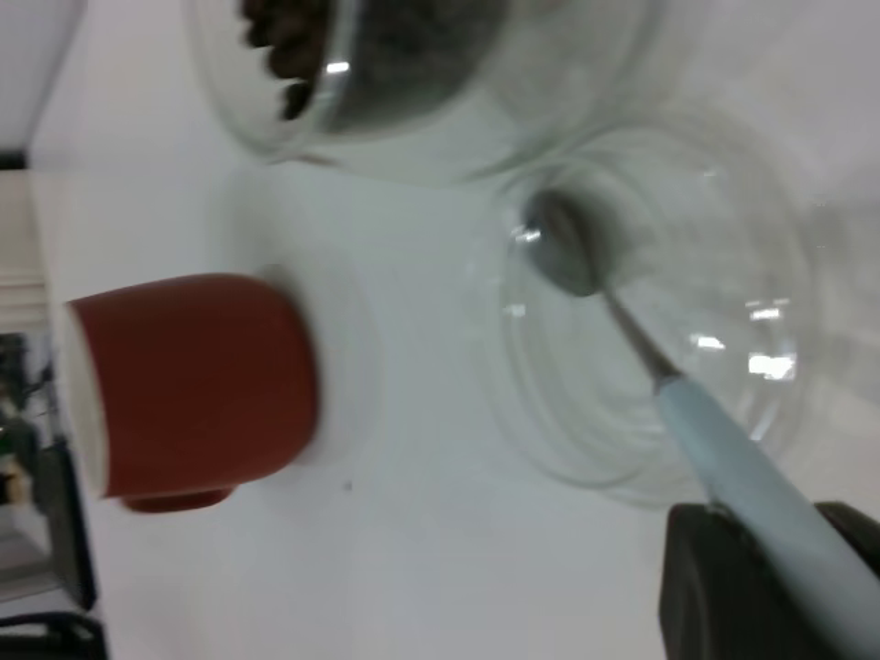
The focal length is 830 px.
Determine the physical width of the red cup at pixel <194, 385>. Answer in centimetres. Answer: Roughly 11.2 centimetres.
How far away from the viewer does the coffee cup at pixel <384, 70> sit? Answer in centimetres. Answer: Roughly 15.7 centimetres.
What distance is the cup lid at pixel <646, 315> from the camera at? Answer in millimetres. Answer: Roughly 195 millimetres.
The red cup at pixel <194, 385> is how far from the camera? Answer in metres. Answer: Roughly 0.323 metres.
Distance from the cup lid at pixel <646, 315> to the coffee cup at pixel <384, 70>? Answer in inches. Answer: Roughly 3.3 inches.
